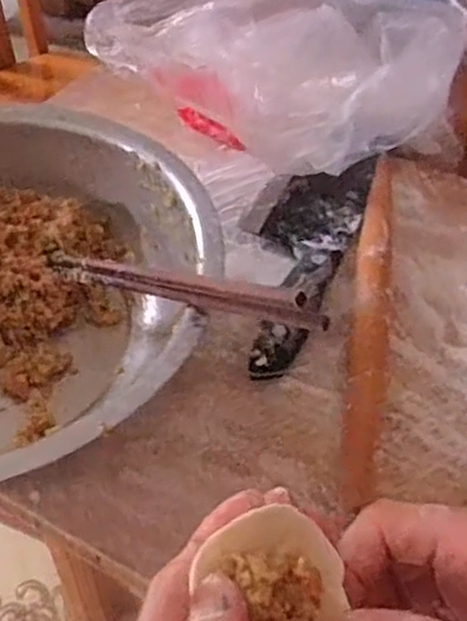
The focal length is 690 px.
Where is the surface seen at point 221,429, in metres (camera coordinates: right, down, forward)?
(-0.007, 0.068, 0.406)

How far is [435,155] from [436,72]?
70 millimetres

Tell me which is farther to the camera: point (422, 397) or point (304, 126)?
point (304, 126)

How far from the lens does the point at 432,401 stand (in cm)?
42.5

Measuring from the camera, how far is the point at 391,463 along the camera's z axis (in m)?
0.396

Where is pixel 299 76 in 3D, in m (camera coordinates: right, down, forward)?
(0.065, -0.229, 0.653)

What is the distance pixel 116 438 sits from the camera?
15.54 inches

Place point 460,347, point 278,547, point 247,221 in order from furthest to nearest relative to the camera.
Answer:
point 247,221 → point 460,347 → point 278,547

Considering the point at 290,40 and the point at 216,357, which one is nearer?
the point at 216,357

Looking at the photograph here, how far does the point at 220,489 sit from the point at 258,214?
211 millimetres

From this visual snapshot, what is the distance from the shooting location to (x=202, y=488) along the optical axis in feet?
1.260

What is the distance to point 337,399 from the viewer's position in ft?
1.353

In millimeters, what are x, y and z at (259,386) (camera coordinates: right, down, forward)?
(15, 45, 420)

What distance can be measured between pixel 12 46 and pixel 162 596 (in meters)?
1.243

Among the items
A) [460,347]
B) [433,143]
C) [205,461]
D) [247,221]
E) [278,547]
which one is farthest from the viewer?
[433,143]

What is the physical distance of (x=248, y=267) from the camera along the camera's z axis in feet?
1.611

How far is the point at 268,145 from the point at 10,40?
0.932m

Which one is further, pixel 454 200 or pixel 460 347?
pixel 454 200

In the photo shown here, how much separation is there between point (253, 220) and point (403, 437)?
188mm

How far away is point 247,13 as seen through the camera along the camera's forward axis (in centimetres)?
57.3

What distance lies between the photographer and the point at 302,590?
253 millimetres

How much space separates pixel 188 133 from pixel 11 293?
0.775ft

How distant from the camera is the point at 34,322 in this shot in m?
0.426
